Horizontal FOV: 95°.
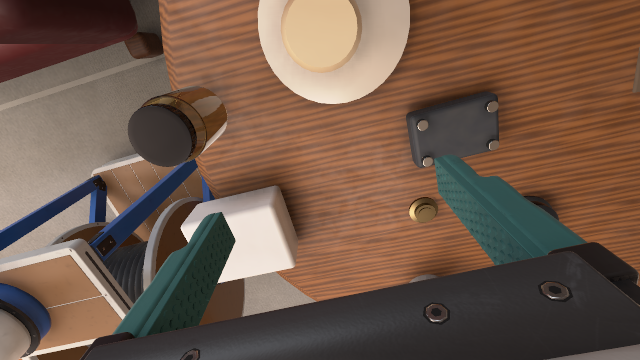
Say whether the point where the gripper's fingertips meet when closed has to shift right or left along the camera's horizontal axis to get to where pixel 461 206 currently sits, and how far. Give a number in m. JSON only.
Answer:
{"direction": "right", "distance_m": 0.053}

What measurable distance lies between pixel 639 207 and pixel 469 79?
0.42 metres

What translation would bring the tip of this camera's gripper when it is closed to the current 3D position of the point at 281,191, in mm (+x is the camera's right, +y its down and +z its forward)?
(-73, 9, 370)

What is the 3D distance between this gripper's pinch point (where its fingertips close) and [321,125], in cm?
33.4

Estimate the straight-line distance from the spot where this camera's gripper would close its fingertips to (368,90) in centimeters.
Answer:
32.9

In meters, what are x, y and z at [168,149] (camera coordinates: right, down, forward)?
(-0.186, -0.037, 0.357)

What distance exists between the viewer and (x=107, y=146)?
4.306ft

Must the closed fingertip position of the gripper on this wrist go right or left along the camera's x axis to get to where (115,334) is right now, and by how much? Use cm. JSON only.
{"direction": "left", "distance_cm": 6.5}

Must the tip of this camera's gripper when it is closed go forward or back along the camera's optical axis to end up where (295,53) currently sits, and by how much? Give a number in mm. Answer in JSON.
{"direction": "forward", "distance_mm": 166}

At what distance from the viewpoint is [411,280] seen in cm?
60.8

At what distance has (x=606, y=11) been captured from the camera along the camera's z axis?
0.40 m

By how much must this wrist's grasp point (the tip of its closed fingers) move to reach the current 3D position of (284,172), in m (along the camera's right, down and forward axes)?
(-0.066, -0.025, 0.354)

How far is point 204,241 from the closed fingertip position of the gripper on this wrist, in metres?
0.06

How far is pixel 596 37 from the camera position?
41.6 centimetres

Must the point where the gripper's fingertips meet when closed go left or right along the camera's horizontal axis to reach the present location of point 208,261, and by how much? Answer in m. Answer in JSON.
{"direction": "left", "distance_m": 0.054}

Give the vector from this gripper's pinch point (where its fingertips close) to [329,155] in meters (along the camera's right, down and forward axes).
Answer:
(0.012, -0.053, 0.340)

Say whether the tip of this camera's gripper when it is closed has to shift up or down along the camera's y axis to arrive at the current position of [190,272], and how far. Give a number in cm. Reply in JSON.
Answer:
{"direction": "down", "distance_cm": 2.5}

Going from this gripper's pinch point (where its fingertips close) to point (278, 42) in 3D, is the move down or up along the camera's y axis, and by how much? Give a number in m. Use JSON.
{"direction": "up", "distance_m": 0.204}

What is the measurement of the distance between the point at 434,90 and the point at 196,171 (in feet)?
3.40

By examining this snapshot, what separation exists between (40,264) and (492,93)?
84.4 centimetres
